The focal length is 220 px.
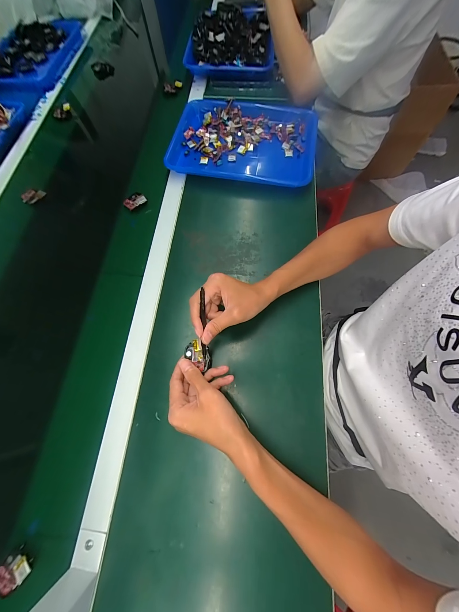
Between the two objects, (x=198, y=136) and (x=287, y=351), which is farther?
(x=198, y=136)

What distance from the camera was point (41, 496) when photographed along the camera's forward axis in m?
0.34

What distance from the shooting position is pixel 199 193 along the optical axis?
0.50 meters

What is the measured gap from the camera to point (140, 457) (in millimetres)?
330

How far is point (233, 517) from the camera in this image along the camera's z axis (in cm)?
30.3

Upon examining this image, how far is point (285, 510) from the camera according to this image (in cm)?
24.5

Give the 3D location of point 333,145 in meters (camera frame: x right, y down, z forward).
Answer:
(0.355, -0.545, 0.748)

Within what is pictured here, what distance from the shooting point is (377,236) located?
37.0 centimetres

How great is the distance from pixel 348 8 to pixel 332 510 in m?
0.91

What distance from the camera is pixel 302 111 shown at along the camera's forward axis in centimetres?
54.7

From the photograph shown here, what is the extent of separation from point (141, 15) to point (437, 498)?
1.92 metres

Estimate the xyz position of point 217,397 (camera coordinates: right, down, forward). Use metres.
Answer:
(-0.015, 0.117, 0.279)

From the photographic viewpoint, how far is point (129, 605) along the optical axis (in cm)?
27.8

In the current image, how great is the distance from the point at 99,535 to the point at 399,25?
1.09 m

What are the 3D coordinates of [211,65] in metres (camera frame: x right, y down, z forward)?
(-0.051, -0.666, 0.608)

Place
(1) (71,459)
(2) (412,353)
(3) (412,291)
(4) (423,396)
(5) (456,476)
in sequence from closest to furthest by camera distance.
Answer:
(5) (456,476)
(4) (423,396)
(2) (412,353)
(3) (412,291)
(1) (71,459)

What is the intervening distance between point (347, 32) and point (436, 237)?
53.4 cm

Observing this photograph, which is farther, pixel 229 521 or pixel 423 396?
pixel 229 521

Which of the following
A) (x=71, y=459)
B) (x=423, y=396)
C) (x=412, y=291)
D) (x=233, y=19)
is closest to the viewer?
(x=423, y=396)

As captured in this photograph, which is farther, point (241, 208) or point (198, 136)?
point (198, 136)

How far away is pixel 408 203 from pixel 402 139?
1264mm

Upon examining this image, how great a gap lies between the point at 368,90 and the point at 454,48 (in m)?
1.47

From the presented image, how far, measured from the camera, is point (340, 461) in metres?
0.49
